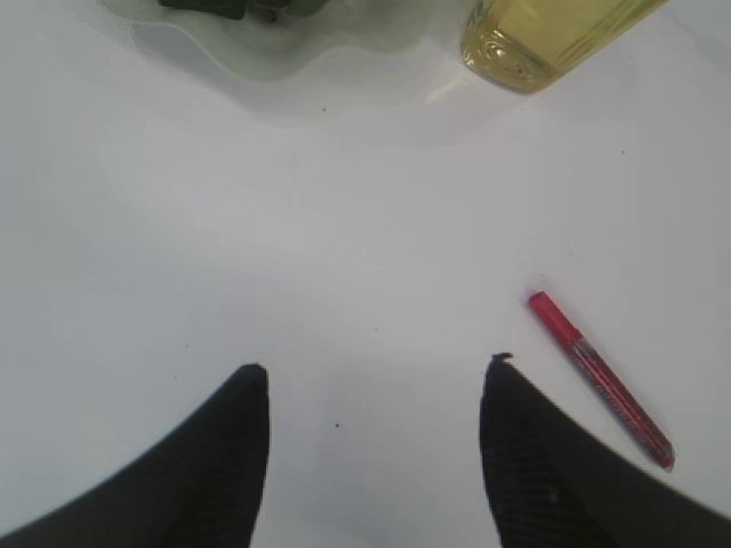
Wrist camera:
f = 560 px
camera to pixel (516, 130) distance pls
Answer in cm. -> 33.1 centimetres, roughly.
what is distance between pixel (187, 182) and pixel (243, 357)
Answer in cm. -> Roughly 9.8 centimetres in a straight line.
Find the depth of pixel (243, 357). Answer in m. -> 0.301 metres, roughly.
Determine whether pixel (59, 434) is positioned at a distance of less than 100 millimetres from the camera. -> No
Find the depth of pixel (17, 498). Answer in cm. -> Pixel (17, 498) sits about 28.1 centimetres away.
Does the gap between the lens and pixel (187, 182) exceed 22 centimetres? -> Yes
